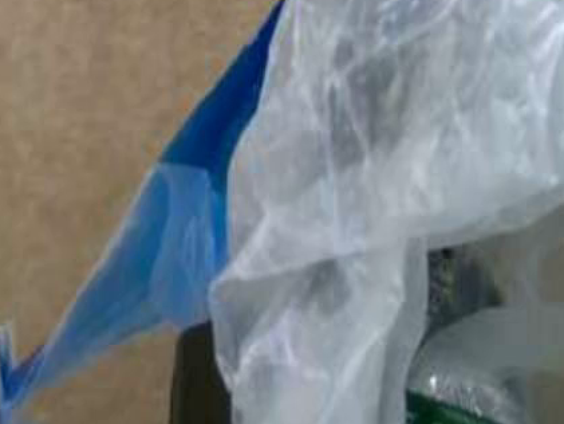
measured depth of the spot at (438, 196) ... 11 cm
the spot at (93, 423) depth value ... 41 cm
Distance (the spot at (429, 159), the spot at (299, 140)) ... 2 cm
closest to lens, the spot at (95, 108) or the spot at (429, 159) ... The spot at (429, 159)
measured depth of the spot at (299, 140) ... 11 cm
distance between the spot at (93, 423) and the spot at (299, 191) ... 34 cm
